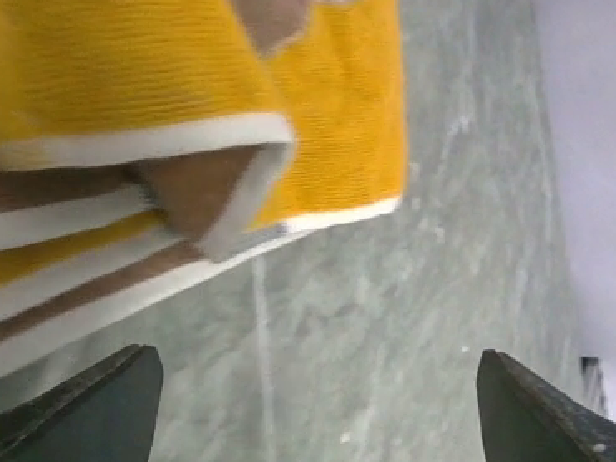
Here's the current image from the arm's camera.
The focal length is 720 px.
nearer to lens (the point at (289, 44) / the point at (210, 172)) = point at (210, 172)
viewer distance to the point at (437, 193) (inches) = 14
camera range to the point at (175, 40) (inches) = 5
line length the point at (352, 65) to the point at (175, 40) (inches) = 5
